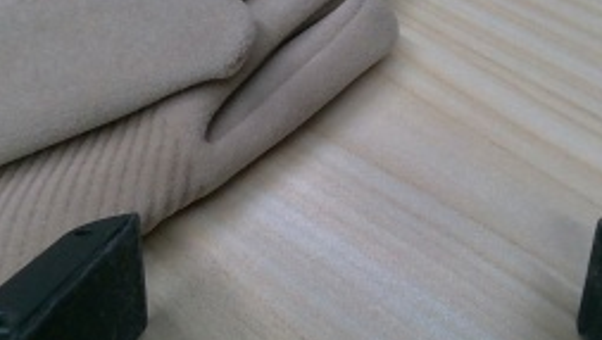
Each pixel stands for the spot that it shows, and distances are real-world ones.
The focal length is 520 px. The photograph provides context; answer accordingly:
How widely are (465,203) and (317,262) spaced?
0.037 m

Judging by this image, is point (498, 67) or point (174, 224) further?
point (498, 67)

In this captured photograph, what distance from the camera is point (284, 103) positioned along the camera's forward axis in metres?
0.108

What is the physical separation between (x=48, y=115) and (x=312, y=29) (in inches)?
2.30

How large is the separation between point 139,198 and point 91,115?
18 millimetres

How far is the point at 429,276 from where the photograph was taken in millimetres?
109

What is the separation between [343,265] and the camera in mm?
111

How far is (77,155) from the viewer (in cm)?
9.9

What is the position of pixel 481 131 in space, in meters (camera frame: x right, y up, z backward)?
(0.045, 0.009, -0.128)

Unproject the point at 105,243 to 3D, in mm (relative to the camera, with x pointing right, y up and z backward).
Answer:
(-29, -11, -76)

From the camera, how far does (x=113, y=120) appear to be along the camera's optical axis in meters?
0.099

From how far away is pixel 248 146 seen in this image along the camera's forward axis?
0.107 metres

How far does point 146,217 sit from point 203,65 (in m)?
0.031

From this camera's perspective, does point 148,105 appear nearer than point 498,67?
Yes

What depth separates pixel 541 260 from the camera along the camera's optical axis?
4.35 inches

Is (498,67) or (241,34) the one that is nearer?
(241,34)

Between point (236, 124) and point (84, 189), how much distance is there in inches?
1.21

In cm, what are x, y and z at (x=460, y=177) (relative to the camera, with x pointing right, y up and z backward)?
(3.8, -0.2, -12.2)

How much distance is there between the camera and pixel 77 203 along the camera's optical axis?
0.310 feet

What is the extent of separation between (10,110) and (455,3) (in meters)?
0.118

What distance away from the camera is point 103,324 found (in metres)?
0.074
